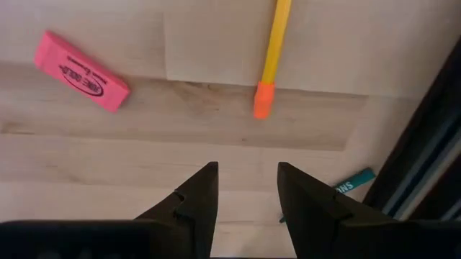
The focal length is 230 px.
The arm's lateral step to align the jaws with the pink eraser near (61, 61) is 101 millimetres left.
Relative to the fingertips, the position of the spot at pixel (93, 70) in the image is higher.
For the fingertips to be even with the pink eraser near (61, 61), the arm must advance 34 millimetres.
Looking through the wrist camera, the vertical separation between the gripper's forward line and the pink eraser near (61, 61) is 47 millimetres up.
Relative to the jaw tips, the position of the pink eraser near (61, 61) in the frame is higher.
